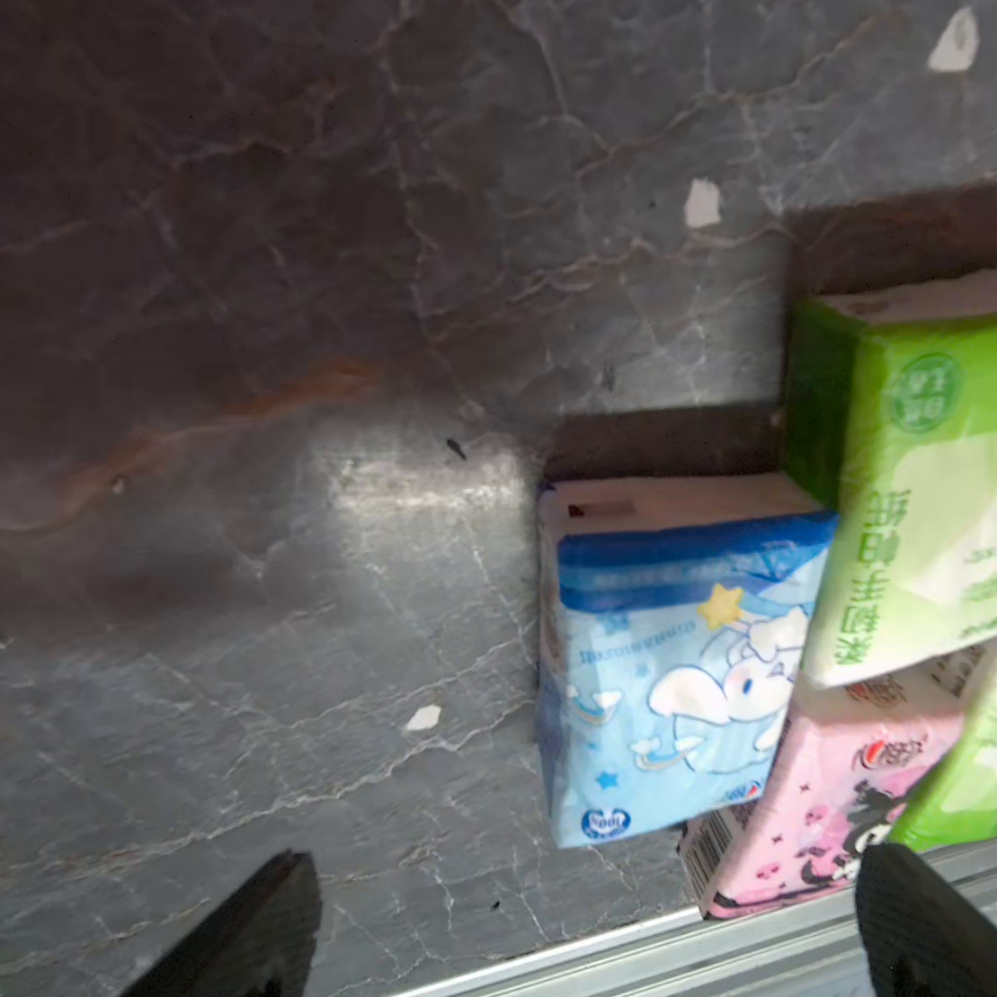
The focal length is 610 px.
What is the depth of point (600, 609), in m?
0.105
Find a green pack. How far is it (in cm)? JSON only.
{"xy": [947, 379], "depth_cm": 9.9}
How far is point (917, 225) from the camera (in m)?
0.115
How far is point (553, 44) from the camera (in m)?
0.087
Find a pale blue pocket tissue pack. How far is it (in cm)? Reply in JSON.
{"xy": [682, 567], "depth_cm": 10.6}
